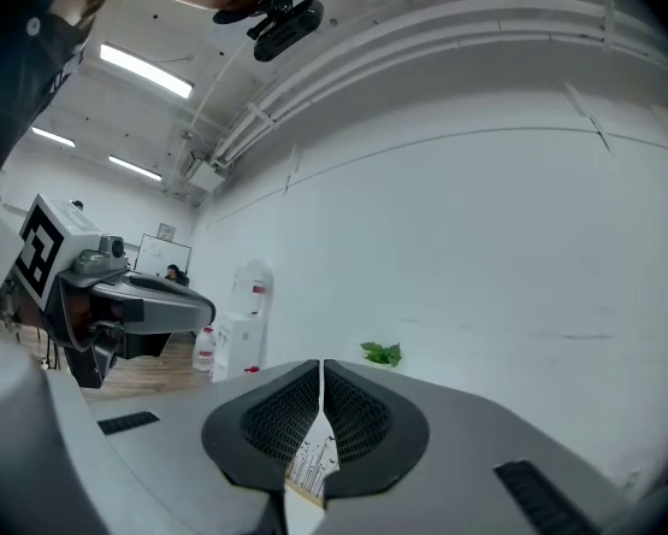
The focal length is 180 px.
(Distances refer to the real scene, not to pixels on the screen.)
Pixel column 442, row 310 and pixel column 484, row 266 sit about 0.26 metres from each other.
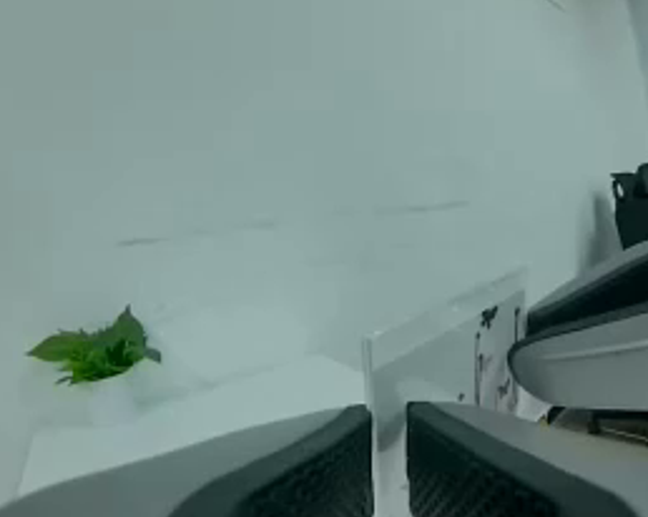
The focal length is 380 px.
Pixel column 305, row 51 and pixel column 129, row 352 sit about 0.75 metres from each other.
